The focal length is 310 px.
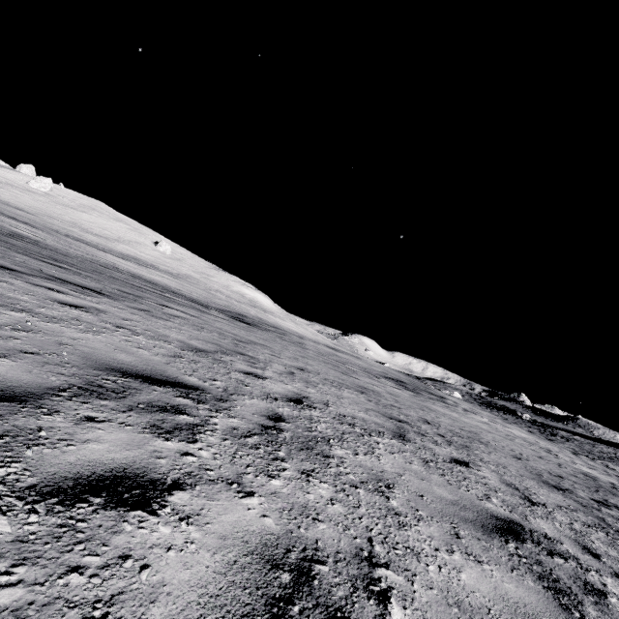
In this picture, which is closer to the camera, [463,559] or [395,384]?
[463,559]

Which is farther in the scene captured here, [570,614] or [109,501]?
[570,614]

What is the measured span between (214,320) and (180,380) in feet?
32.1

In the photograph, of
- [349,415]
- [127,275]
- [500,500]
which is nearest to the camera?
[500,500]

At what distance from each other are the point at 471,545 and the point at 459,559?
42 centimetres

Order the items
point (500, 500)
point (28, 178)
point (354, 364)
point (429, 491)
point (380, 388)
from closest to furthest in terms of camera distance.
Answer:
point (429, 491), point (500, 500), point (380, 388), point (354, 364), point (28, 178)

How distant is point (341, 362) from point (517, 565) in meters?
19.7

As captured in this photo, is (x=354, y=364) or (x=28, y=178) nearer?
(x=354, y=364)

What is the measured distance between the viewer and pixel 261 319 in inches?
1623

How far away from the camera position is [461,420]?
15430 millimetres

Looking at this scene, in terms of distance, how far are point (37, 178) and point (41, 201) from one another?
11504 millimetres

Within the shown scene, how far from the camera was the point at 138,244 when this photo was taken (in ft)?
207

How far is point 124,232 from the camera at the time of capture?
212 feet

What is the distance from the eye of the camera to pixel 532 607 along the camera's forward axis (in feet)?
6.92

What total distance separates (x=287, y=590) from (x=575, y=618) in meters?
2.31

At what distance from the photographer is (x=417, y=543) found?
232cm

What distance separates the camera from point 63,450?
1.74 metres

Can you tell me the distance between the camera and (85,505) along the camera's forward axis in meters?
1.44

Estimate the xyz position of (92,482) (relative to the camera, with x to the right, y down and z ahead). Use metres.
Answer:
(-1.12, 0.89, 1.60)

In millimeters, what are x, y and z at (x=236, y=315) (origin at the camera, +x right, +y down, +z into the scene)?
(-6009, 517, 25469)

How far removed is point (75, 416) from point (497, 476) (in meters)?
6.80

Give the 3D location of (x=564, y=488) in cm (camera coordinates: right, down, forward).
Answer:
(628, 442, 762)

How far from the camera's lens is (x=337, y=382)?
973 centimetres
